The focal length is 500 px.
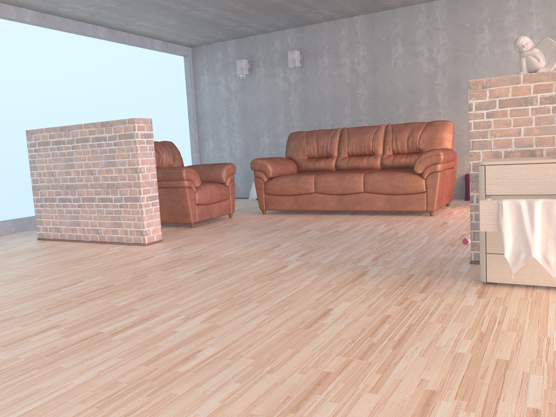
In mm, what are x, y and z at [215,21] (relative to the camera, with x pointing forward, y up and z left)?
(6674, 2471, 824)

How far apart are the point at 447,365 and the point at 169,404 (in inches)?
34.8

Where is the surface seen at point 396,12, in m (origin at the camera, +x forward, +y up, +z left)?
(6.54, 2.55, -1.54)

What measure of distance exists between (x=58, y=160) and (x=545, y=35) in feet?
17.8

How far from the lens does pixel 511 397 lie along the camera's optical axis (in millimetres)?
1409

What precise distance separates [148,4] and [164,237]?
9.43 feet

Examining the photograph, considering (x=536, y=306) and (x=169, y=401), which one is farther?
(x=536, y=306)

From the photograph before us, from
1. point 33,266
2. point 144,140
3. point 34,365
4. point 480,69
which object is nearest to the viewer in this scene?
point 34,365

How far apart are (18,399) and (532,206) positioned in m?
2.07

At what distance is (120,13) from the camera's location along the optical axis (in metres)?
6.04

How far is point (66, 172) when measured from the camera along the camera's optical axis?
4580 millimetres

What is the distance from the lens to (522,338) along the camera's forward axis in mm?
1812

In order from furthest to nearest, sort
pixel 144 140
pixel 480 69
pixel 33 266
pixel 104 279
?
1. pixel 480 69
2. pixel 144 140
3. pixel 33 266
4. pixel 104 279

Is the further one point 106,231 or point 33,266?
point 106,231

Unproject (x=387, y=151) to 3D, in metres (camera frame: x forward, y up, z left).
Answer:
(5.75, 0.65, -1.25)

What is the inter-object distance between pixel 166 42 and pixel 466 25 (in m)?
4.29

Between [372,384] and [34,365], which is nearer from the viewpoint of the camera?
[372,384]

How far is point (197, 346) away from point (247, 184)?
614 cm

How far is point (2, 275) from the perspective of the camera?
11.1 feet

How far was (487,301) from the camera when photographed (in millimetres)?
2255

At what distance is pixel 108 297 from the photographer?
2689mm

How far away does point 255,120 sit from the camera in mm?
7770

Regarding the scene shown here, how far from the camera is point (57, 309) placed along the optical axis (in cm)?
252
